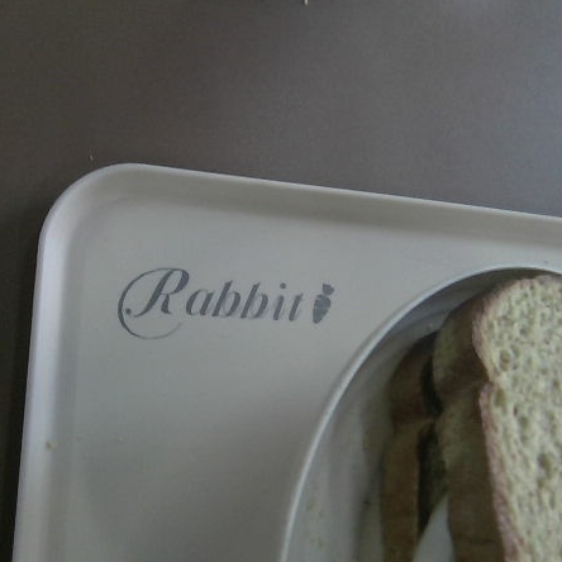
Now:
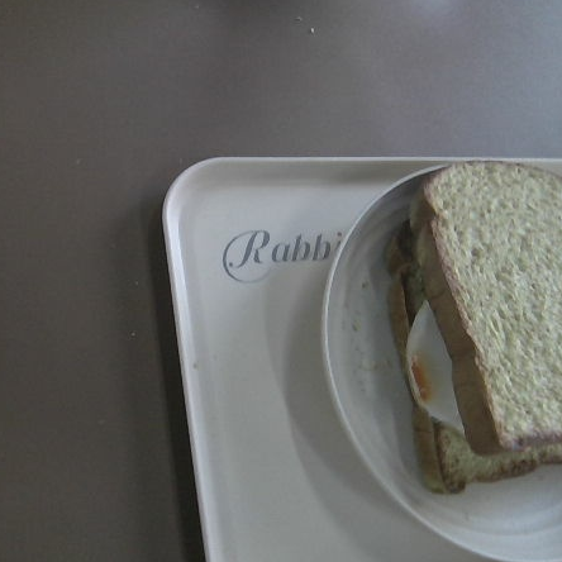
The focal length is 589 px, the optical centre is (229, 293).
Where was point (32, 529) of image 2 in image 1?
out of view
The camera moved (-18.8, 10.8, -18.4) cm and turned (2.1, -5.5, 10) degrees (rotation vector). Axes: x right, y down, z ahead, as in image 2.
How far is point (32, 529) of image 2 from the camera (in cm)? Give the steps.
Match in image 1: out of view, so can't triangulate
Depth ≈ 26.8 cm
